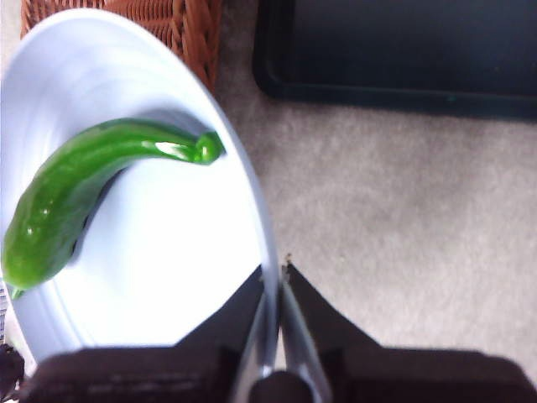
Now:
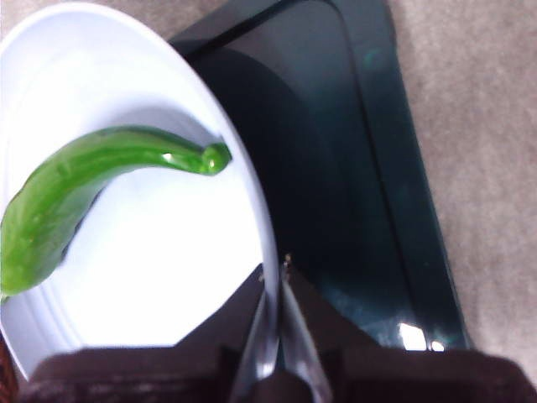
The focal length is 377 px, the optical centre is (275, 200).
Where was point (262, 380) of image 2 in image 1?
on the gripper
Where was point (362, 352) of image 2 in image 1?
on the gripper
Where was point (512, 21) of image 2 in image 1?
out of view
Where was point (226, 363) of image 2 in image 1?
on the gripper
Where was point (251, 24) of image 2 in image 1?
out of view
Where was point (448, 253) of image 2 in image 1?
out of view
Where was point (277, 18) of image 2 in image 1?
out of view
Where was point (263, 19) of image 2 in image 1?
out of view
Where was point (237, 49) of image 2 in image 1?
out of view
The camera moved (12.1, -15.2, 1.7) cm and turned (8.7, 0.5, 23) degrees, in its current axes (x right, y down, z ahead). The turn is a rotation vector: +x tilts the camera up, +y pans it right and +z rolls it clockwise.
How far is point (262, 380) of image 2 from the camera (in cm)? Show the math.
Match in image 1: it moves with the camera, so can't triangulate
Depth ~ 6.9 cm
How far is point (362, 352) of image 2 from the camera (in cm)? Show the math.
Match in image 1: it moves with the camera, so can't triangulate
Depth ~ 5.8 cm
